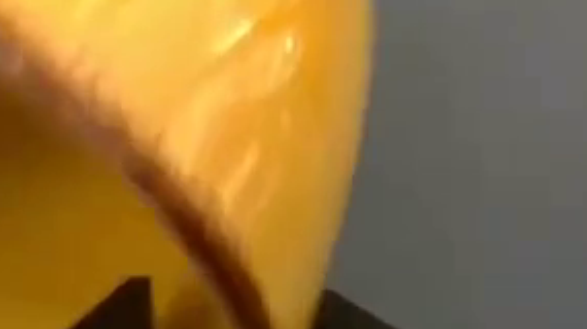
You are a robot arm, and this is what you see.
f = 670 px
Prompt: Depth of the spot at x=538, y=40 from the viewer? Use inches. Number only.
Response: 10.6

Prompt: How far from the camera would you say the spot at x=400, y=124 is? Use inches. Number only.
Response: 8.3

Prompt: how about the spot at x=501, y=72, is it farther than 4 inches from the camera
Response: yes

